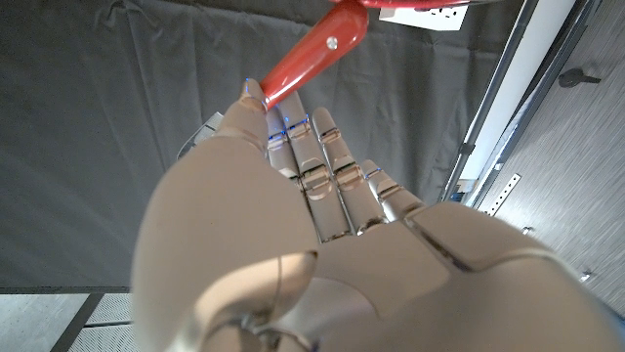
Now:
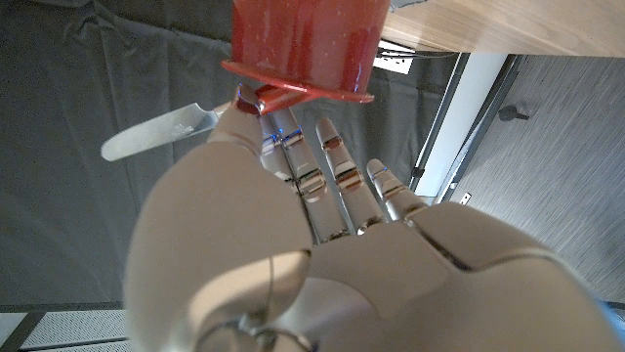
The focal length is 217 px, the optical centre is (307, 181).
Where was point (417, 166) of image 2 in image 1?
[466, 142]
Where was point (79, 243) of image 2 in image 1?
[124, 231]
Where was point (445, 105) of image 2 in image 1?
[503, 66]
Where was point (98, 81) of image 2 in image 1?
[129, 69]
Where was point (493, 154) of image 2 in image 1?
[550, 127]
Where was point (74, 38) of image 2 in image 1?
[105, 25]
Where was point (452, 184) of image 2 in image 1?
[497, 165]
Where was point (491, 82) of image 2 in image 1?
[549, 43]
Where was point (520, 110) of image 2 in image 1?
[589, 73]
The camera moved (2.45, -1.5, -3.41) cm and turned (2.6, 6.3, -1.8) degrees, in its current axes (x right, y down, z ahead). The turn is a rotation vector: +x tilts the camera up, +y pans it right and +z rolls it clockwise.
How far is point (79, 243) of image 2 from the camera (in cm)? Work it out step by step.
Match in image 1: (124, 231)
Lens distortion: small
With the camera's turn undone = (124, 231) rotated by (-2.6, -6.3, 1.8) degrees = (74, 241)
Disparity in x = 74 − 79 = -5 px, too small to triangulate
Depth ≈ 58.9 cm
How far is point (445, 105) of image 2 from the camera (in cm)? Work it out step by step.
Match in image 1: (503, 66)
Lens distortion: small, but non-square pixels can throw off triangulation
Depth ≈ 59.0 cm
